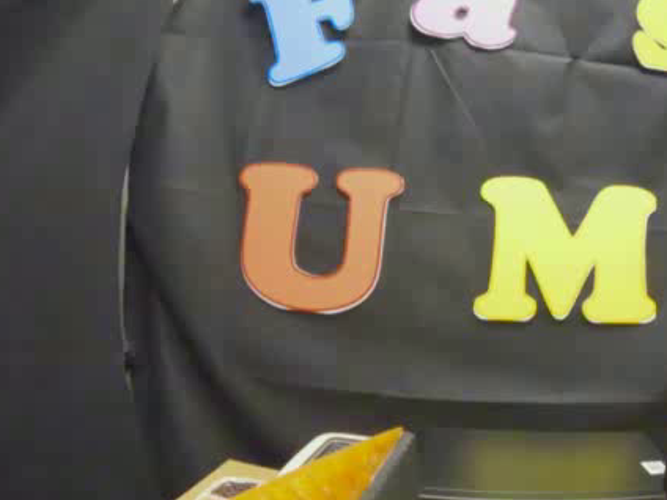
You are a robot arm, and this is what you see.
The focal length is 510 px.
depth order the spot at pixel (167,444) vs the spot at pixel (394,491) - farther: the spot at pixel (167,444)
true distance the spot at pixel (288,128) to the spot at pixel (167,444): 80 cm
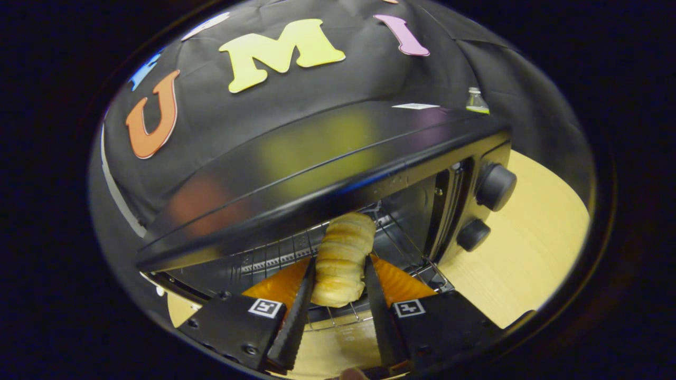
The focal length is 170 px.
depth order the spot at pixel (218,144) vs the spot at pixel (403,259) - farther: the spot at pixel (218,144)
true distance the spot at pixel (253,292) to the ridged bread roll located at (344,254): 7 cm
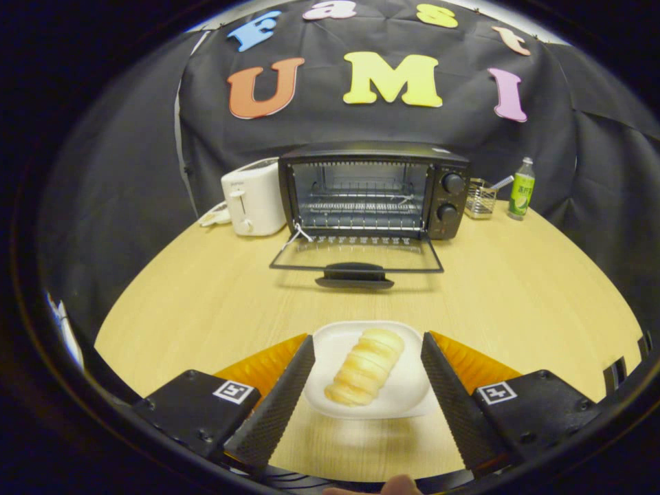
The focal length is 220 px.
depth order the bottle located at (522,189) vs the counter located at (201,295) - farther: the bottle
true distance the rack located at (480,199) to the bottle located at (522,189): 15 cm
